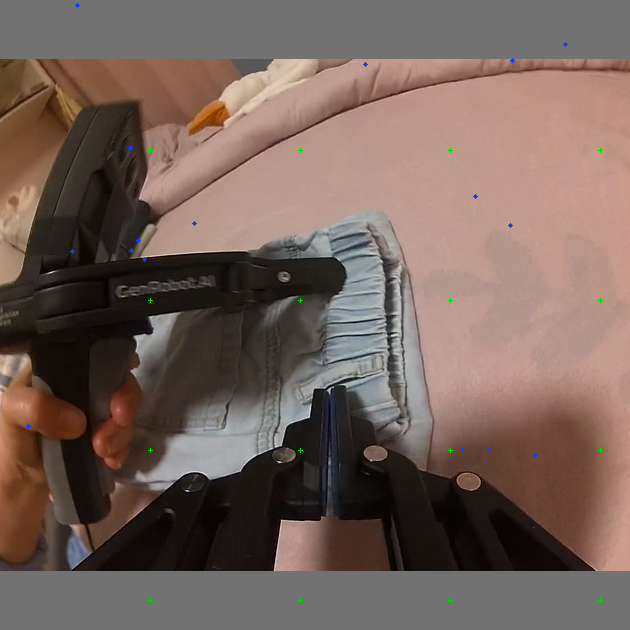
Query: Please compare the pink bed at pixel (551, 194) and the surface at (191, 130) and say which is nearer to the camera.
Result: the pink bed at pixel (551, 194)
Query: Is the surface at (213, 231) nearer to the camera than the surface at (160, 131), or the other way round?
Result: the surface at (213, 231)
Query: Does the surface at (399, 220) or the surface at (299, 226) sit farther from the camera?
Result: the surface at (299, 226)
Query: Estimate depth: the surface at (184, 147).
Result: 884 mm
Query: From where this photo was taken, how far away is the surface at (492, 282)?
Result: 128 mm
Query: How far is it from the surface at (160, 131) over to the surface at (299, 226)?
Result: 1281 mm
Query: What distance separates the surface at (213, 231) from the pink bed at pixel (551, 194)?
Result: 367 mm
